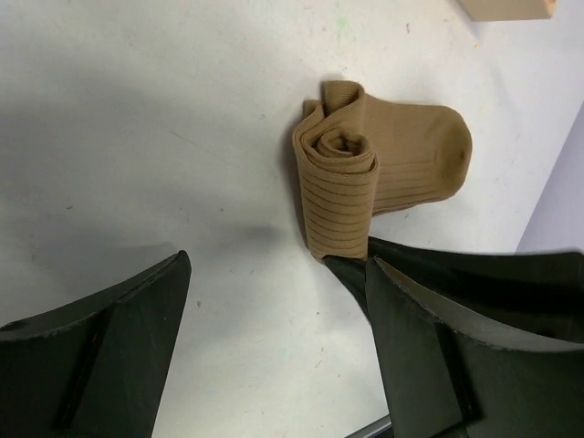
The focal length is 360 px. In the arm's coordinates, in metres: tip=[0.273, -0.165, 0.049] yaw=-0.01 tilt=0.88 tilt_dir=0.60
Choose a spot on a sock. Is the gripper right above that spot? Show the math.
Sock: pixel (374, 155)
Going straight down, the gripper lands at: (219, 232)
Gap right in the picture ≈ 0.069 m
Gap up in the picture ≈ 0.034 m
Picture right, in the arm's axes = (cos(yaw), sin(yaw)) = (cos(-0.01), sin(-0.01)) = (1.000, -0.010)
Picture up, in the arm's axes = (-sin(yaw), cos(yaw)) = (0.010, 1.000)
Move = gap right × picture right + gap up × picture up = 0.069 × (1.000, -0.010) + 0.034 × (0.010, 1.000) = (0.069, 0.033) m
New position = tip + move = (0.273, -0.165) + (0.069, 0.033) = (0.342, -0.132) m
Distance to move = √(0.069² + 0.033²) = 0.076 m
Lined up (within 0.02 m)? 0.076 ≥ 0.02, so no
